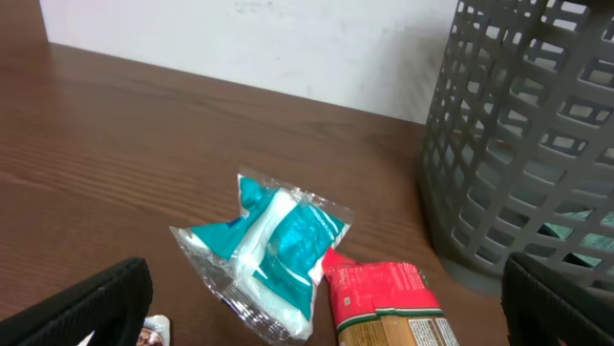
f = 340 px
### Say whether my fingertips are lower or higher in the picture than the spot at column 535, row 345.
Higher

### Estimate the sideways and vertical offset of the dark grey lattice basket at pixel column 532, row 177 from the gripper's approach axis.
Right: 14.8 cm and down: 4.0 cm

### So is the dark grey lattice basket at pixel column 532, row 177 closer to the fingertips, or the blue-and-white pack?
The blue-and-white pack

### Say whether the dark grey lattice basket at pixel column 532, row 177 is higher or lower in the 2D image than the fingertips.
Higher

